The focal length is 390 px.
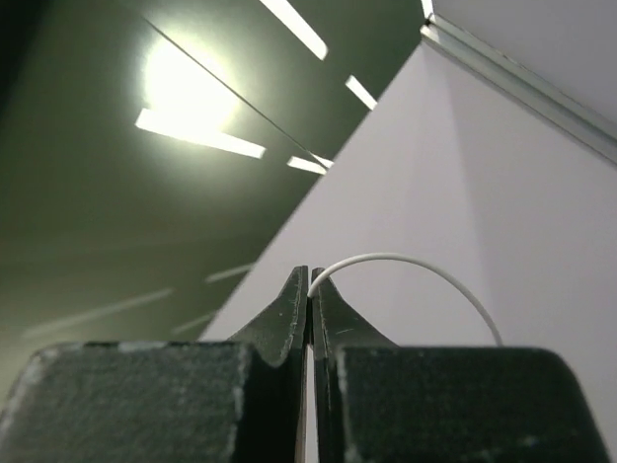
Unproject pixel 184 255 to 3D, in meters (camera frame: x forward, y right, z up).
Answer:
(1.513, -0.485, -0.093)

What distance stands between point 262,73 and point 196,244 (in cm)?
69.2

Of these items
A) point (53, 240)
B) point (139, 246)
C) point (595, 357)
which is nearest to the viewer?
point (595, 357)

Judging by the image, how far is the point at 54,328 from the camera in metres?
1.27

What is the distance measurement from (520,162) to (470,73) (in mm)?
181

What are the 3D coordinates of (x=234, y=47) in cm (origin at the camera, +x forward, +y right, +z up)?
(114.1, -21.9, 54.4)

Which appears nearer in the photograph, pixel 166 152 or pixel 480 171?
pixel 480 171

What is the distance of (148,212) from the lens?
1284mm

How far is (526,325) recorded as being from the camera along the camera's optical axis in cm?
52.2

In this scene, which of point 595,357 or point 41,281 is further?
point 41,281

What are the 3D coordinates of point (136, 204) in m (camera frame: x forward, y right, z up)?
(1.235, -0.548, 0.085)

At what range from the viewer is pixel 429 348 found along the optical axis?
0.03 m

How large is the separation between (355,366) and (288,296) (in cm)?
7.8

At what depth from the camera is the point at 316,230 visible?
689 millimetres

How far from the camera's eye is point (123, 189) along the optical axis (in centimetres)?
117.4

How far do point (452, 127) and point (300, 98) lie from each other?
90.5 centimetres

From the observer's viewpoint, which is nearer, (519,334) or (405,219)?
(519,334)

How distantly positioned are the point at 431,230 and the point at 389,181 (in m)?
0.11

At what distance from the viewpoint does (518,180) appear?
1.910 ft

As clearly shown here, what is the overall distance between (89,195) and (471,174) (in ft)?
3.34

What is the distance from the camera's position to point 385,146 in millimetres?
679

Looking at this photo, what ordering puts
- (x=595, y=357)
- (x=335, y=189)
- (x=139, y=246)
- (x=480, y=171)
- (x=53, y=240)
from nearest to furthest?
(x=595, y=357) → (x=480, y=171) → (x=335, y=189) → (x=53, y=240) → (x=139, y=246)

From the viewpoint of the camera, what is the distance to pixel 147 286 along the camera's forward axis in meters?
1.48
